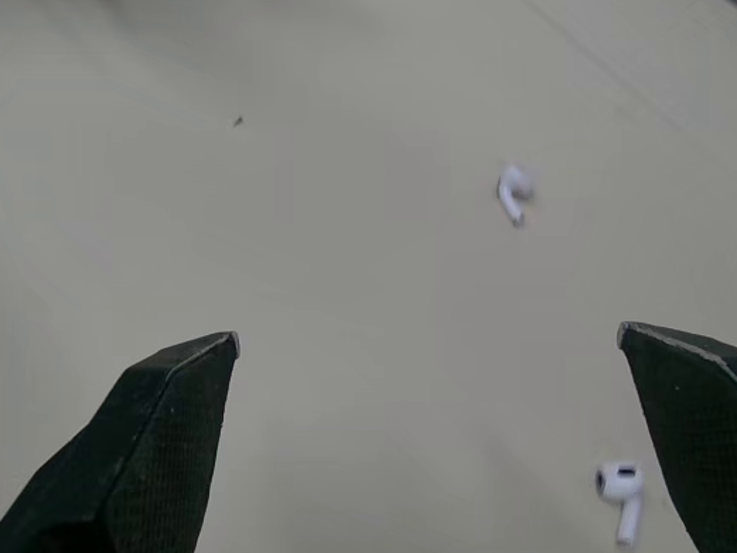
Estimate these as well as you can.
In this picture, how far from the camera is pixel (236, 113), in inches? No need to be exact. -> ~11 inches
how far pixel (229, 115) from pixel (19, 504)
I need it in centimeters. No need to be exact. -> ~24 centimeters
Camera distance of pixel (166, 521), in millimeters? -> ~69 millimeters
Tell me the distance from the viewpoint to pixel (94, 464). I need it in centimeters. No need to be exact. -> ~6 centimeters
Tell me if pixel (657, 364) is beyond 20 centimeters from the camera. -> No
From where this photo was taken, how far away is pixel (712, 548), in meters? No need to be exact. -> ~0.07 meters
